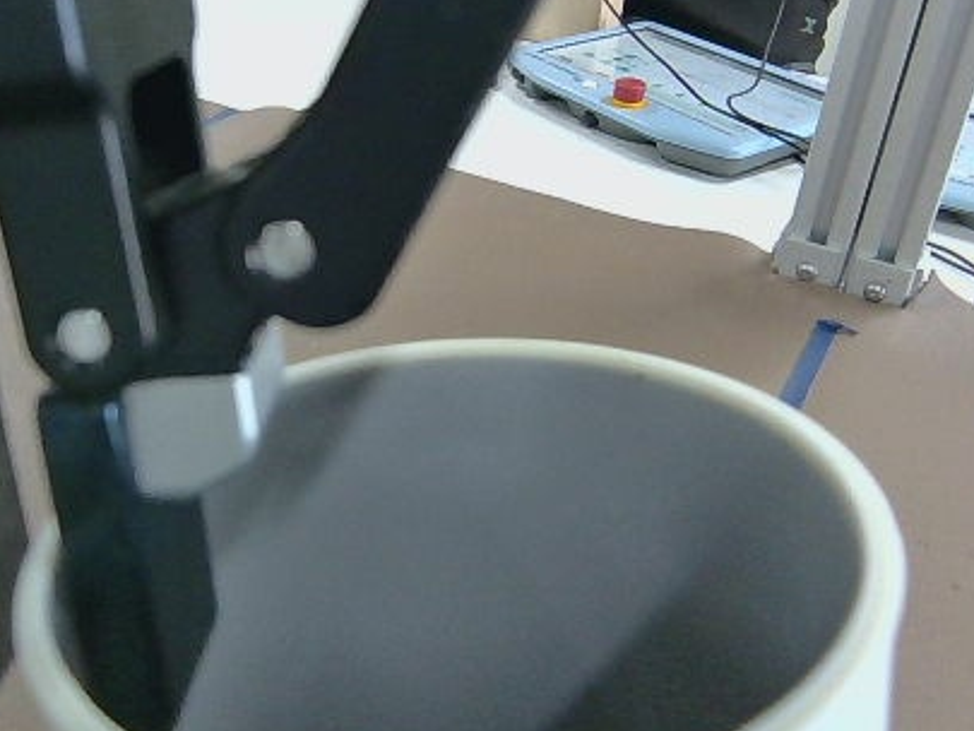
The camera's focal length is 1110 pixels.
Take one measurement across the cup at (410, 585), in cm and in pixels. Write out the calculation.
True size: about 8.4 cm
Endpoints: (20, 585), (903, 585)
Size in the image = 903 - 20 = 883 px
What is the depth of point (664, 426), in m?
0.137
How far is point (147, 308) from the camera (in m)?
0.099
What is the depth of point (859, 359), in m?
0.518
